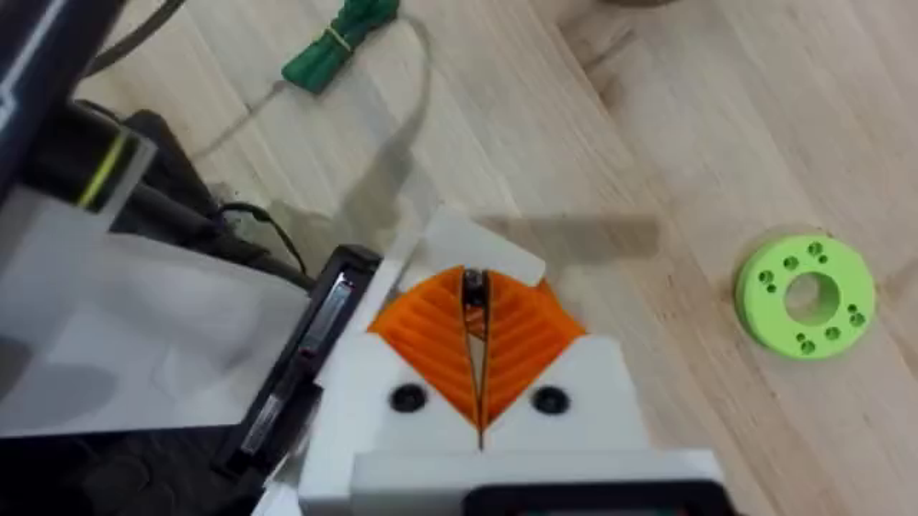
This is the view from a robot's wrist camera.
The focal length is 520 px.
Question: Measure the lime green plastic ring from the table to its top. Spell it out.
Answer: Two centimetres.

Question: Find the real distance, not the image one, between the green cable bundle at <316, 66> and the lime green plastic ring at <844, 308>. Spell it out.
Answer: Forty-one centimetres.

